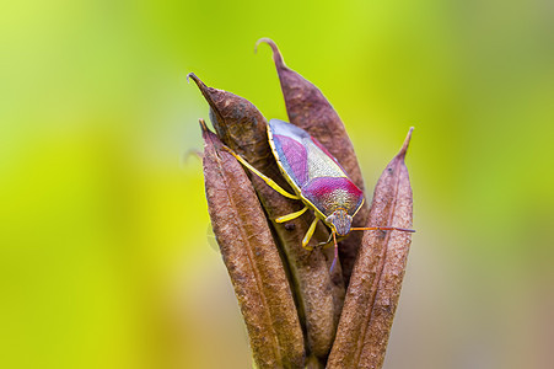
- Measure longest side of the brown papery husk located at x=290, y=234. In cm, please.
- 2.3 cm
- Please, the length of the insect (cm)?
- 1.2 cm
- In the real world, how wide is the insect (cm)?
- 0.7 cm
